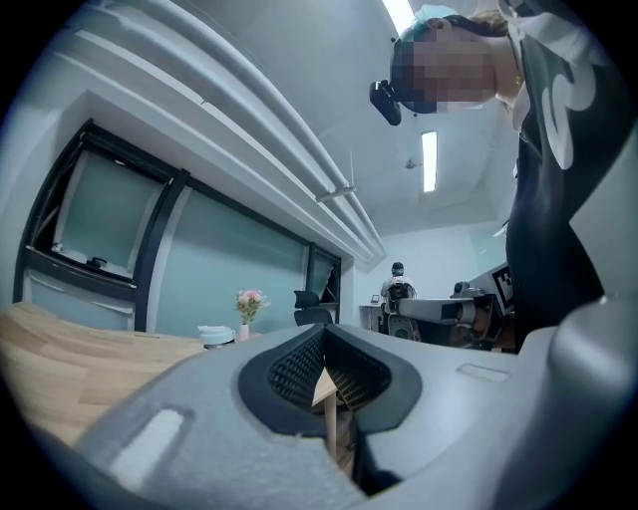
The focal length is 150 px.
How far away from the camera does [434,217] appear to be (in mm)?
2836

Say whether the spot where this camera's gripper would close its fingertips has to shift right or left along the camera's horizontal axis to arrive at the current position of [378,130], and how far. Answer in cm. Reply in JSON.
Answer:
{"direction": "right", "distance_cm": 82.2}

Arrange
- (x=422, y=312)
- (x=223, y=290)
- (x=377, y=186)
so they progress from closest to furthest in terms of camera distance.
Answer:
1. (x=422, y=312)
2. (x=223, y=290)
3. (x=377, y=186)

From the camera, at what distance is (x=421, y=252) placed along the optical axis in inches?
112.74

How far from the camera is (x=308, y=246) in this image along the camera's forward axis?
82.96 inches

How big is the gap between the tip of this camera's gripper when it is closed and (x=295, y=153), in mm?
1207

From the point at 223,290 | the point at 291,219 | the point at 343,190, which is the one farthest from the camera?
the point at 291,219

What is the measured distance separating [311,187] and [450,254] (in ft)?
10.005

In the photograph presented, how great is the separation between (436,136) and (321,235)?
6.166 ft

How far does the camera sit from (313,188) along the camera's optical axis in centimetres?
132.9

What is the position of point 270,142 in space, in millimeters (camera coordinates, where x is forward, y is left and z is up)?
(860, 337, 768)

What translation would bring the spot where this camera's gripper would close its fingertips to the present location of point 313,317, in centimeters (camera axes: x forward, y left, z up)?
(117.4, 6.7, -50.3)

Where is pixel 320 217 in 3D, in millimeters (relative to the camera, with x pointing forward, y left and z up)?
(1834, -4, 467)

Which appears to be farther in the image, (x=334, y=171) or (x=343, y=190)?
(x=343, y=190)

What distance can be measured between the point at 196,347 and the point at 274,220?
1309 mm

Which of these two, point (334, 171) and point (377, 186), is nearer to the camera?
point (334, 171)

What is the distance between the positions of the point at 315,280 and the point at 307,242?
671 millimetres

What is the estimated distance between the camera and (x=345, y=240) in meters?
2.457

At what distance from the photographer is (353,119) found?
5.200ft

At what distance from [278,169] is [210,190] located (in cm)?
58.9

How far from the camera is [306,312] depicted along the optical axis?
125.1 cm

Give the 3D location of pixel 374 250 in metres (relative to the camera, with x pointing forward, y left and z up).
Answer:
(3.014, -1.123, 0.096)

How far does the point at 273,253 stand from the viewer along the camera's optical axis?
1.629 meters

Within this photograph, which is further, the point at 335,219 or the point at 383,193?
the point at 383,193

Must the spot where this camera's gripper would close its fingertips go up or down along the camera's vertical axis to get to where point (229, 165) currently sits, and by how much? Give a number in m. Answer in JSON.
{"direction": "up", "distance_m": 0.692}

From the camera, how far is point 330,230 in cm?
212.2

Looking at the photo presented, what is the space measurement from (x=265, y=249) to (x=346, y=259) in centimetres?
165.4
